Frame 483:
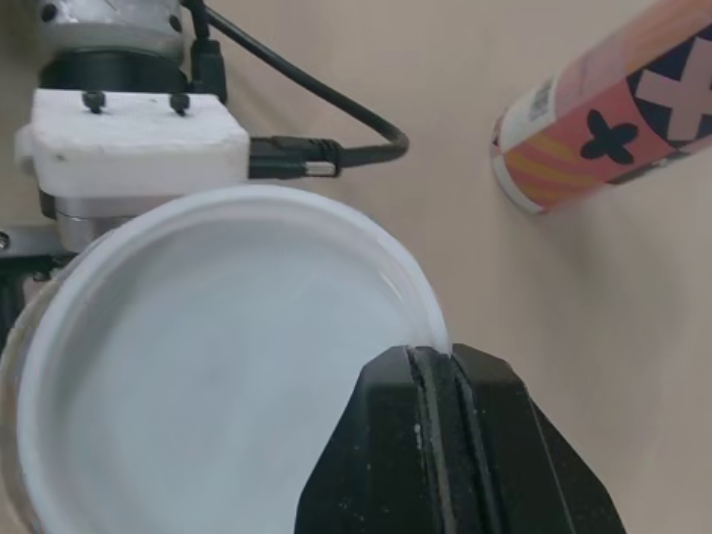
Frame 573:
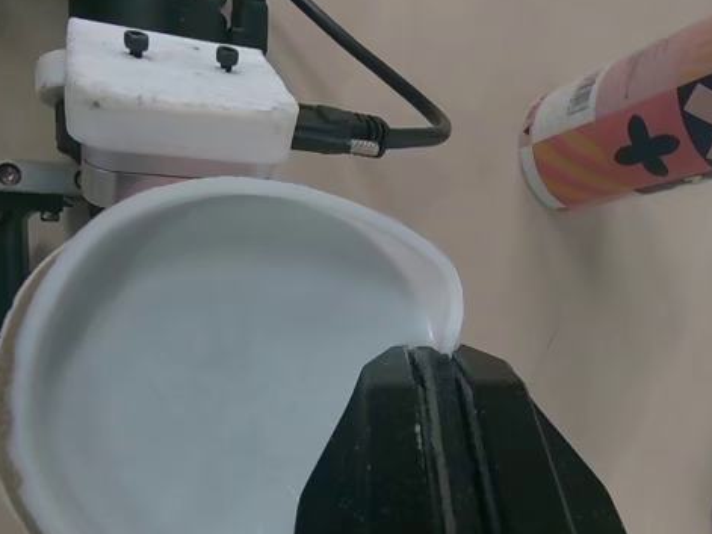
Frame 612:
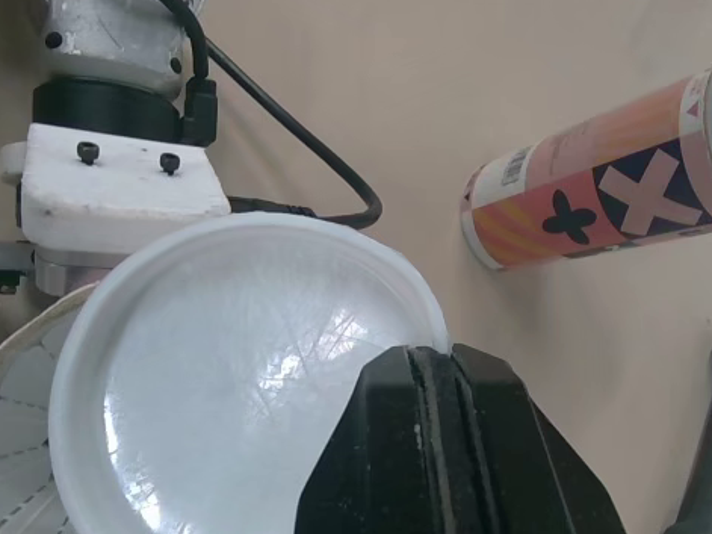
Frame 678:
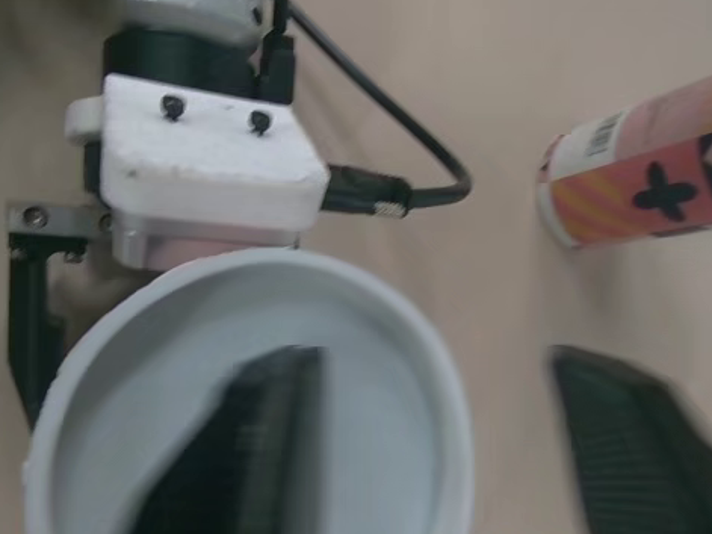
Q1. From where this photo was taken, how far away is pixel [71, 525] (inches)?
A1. Estimated at 3.4 inches.

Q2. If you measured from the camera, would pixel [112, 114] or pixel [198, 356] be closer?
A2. Pixel [198, 356] is closest.

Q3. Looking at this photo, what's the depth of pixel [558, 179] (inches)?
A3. 12.3 inches.

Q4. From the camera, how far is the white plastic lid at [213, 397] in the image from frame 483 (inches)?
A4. It's 4.1 inches away.

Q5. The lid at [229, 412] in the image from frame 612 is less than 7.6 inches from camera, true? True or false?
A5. true

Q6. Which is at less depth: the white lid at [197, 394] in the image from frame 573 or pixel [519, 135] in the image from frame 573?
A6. That would be the white lid at [197, 394] in the image from frame 573.

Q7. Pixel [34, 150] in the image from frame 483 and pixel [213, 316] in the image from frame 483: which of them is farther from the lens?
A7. Pixel [34, 150] in the image from frame 483 lies farther out.

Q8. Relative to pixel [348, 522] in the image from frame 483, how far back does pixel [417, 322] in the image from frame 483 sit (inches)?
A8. It's 1.7 inches deeper.

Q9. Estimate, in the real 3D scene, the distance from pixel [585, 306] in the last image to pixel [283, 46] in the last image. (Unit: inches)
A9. Best guess: 8.9 inches.

